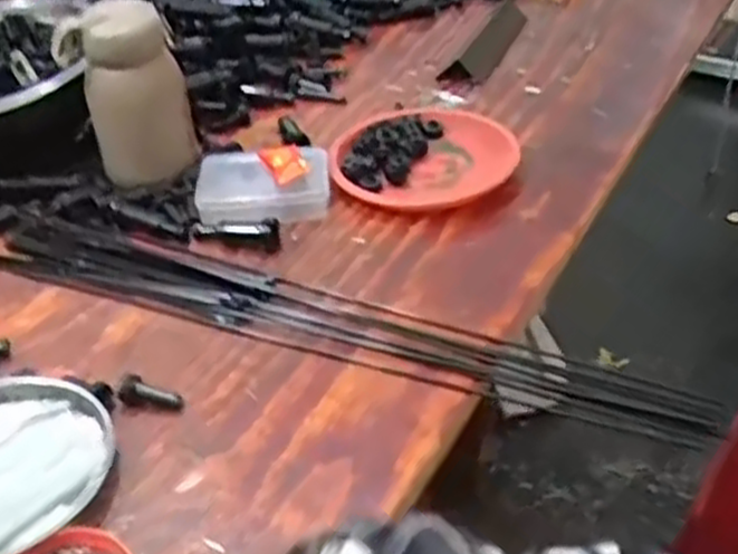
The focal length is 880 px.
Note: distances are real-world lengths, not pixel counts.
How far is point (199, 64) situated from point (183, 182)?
0.204 m

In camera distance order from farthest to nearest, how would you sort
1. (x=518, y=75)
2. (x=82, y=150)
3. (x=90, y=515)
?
(x=518, y=75) → (x=82, y=150) → (x=90, y=515)

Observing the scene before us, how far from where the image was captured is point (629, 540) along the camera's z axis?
4.758 feet

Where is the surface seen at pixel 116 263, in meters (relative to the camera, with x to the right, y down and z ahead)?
(-0.191, -0.011, 0.665)

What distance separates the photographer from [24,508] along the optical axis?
478mm

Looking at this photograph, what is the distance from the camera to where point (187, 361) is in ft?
1.841

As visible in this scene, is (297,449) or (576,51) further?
(576,51)

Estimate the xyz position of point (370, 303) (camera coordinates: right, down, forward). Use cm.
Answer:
(0.1, 1.8, 60.4)

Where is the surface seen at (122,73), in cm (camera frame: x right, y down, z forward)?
(-19.4, -16.0, 69.0)

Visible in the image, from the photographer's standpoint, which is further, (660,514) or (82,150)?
(660,514)

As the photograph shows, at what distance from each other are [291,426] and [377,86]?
1.474 ft

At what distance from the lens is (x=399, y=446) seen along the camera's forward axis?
51.1 cm

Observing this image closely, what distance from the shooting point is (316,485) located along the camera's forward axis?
47.7 cm

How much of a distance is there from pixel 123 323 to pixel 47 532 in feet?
0.575

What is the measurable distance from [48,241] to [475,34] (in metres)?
0.508

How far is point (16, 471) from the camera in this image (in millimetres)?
504

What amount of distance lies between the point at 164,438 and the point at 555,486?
41.30 inches

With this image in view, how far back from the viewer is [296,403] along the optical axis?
1.768 feet

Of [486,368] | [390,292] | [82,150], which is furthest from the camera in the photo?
[82,150]

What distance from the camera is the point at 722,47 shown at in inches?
80.29

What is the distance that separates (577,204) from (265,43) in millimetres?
400

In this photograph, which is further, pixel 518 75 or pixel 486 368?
pixel 518 75

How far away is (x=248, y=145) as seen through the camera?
2.601 ft
